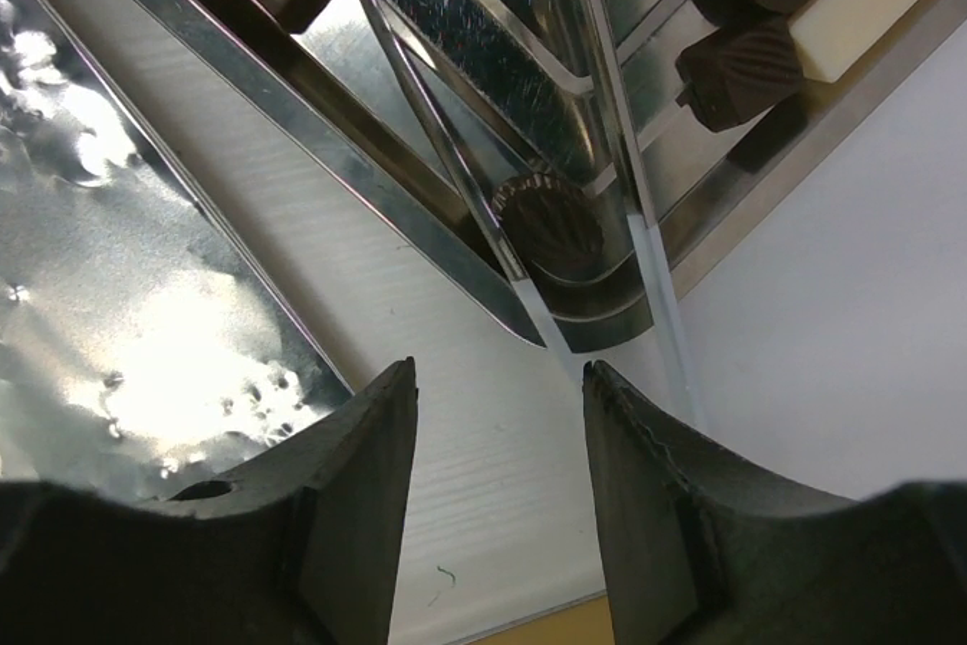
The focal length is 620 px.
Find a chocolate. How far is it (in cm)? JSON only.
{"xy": [739, 66], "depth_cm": 17.2}
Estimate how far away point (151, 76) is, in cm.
16.9
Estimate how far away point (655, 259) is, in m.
0.20
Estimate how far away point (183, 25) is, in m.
0.16
